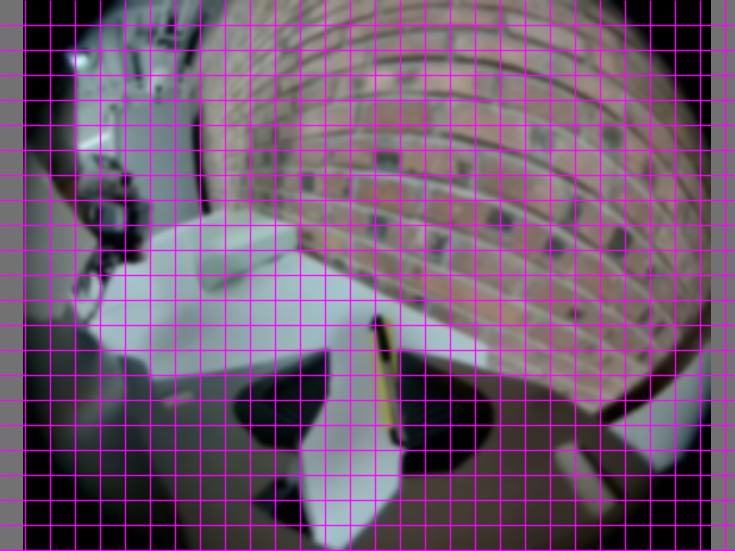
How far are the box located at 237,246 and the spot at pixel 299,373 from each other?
324 mm

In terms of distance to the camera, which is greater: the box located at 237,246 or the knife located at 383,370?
The box

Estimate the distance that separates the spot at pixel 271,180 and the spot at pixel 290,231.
167 mm

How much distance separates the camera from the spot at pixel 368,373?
182 mm

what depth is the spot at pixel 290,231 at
370 mm

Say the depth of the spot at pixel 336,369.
182 mm

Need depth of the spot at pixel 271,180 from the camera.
369 mm

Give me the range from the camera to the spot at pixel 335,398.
154 mm

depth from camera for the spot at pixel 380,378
168 mm

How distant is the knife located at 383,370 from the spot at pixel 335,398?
64 mm

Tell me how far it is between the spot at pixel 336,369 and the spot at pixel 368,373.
40 mm

